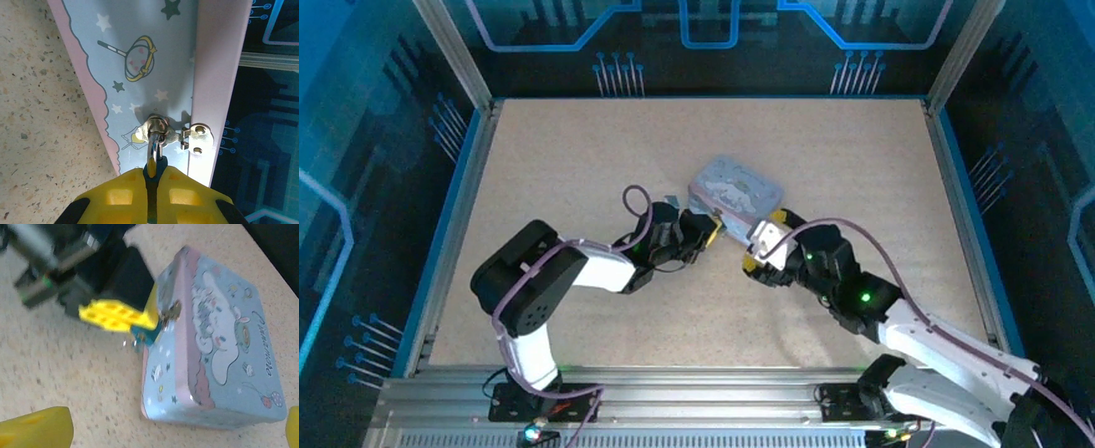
[request] how far ahead of the gripper tips is the padlock at [150, 334] along its axis
Measure in cm.
[reply] 14.0 cm
[request] Depth of the box at [220, 354] from the viewer? Measure in cm.
[reply] 23.9 cm
[request] Tell me whether the box at [220, 354] is left or right of the end effector.
[reply] Right
[request] Would the tool's pointing direction hit within 3 cm of the padlock at [150, 334]? Return a boolean.
[reply] False
